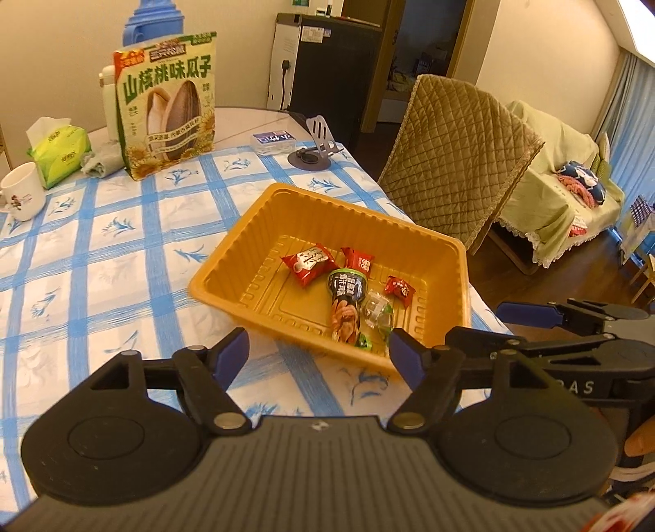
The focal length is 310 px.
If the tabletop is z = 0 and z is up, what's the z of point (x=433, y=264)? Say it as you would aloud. One inch.
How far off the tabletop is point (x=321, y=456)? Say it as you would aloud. Nine inches.
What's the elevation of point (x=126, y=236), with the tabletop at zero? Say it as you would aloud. Zero inches.
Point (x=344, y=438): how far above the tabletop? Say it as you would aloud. Nine inches.
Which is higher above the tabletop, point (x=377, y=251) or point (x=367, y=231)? Point (x=367, y=231).
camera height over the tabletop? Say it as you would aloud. Eleven inches.
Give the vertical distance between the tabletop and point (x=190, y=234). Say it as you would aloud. Zero inches.
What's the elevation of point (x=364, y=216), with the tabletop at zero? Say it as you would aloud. Two inches.
